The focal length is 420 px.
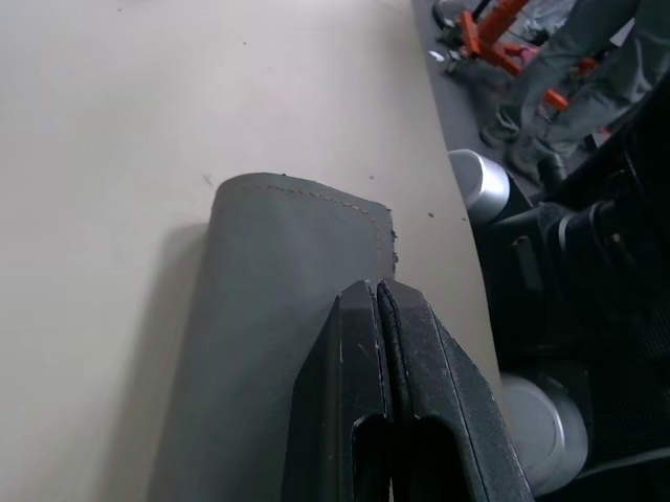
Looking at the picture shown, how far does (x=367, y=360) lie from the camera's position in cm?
6.6

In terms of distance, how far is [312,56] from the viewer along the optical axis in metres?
0.205

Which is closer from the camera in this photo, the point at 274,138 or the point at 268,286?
the point at 268,286

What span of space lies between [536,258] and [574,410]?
0.364 ft

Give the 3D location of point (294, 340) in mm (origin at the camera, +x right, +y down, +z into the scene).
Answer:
(-9, 20, 95)

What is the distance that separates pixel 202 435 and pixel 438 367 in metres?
0.049

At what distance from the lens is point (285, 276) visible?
0.103 m

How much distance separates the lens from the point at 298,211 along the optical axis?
11.5 centimetres

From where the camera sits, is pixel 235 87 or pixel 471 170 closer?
pixel 235 87

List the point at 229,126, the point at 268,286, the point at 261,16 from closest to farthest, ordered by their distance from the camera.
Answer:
the point at 268,286 → the point at 229,126 → the point at 261,16

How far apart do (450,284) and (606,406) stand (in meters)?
0.207

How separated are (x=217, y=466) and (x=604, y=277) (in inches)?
10.72

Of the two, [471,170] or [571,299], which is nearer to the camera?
[571,299]

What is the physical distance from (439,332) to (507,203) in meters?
0.345

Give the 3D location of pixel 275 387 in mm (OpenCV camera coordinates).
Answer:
(-13, 29, 88)

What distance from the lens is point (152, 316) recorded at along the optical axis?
0.113 metres

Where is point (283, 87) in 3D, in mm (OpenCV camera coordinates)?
(-24, -75, 184)

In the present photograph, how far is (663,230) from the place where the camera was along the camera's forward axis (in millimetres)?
227

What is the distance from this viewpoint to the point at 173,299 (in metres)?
0.117

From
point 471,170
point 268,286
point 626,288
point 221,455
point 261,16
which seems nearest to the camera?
point 221,455

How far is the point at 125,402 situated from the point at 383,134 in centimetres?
15.6

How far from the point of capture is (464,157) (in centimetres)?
41.3

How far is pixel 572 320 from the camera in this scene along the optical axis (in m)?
0.285
